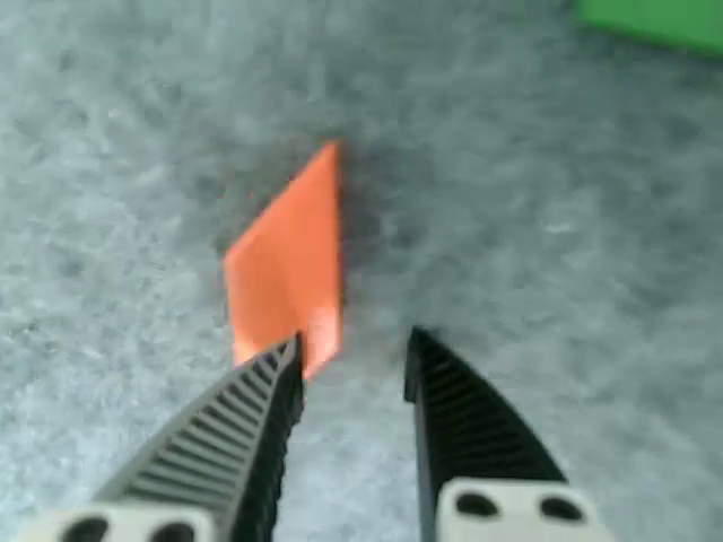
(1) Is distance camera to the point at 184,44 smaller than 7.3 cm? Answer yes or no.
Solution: No
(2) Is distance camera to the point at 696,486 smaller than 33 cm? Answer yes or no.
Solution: Yes
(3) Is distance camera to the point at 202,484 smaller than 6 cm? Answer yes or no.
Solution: No
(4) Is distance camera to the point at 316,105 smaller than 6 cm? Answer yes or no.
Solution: No
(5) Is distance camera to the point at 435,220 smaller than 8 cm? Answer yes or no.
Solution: No
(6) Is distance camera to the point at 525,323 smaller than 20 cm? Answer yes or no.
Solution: Yes
